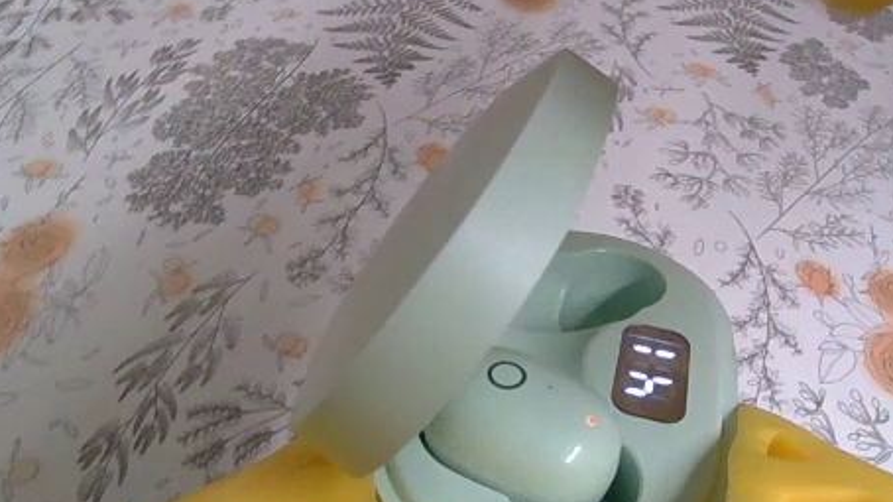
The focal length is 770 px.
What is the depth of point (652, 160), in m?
0.424
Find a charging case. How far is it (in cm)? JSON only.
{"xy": [480, 266], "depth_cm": 6.2}
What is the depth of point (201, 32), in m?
0.464
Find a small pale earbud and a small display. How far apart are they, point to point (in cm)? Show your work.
Small pale earbud: at (530, 434), depth ≈ 7.4 cm
Small display: at (652, 371), depth ≈ 8.8 cm
Offset across the image ≈ 1.4 cm
Depth offset = 8.8 - 7.4 = 1.4 cm
Straight-line distance = √(offset across the image² + depth offset²) = √(1.4² + 1.4²) = 2.0 cm
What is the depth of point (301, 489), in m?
0.071
